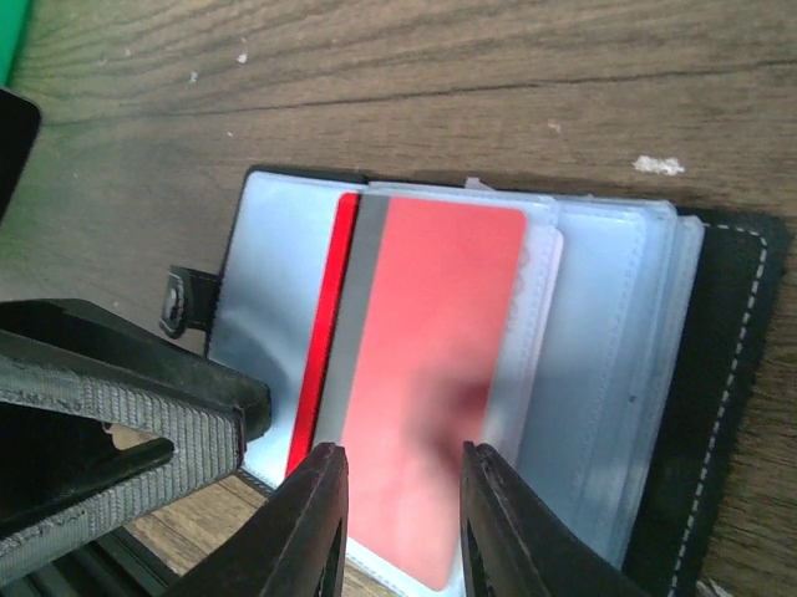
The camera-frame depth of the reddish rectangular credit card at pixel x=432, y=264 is 112 mm.
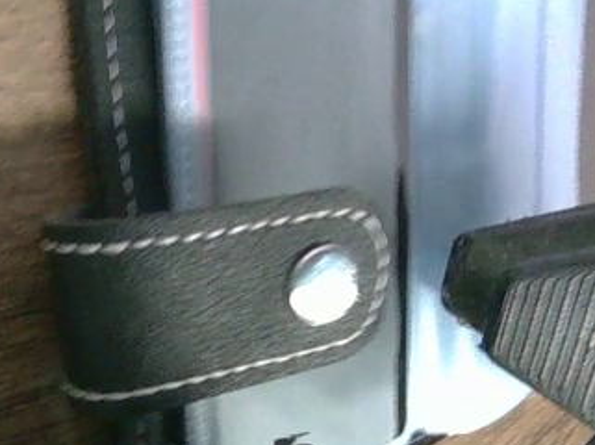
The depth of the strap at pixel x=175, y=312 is 77 mm.
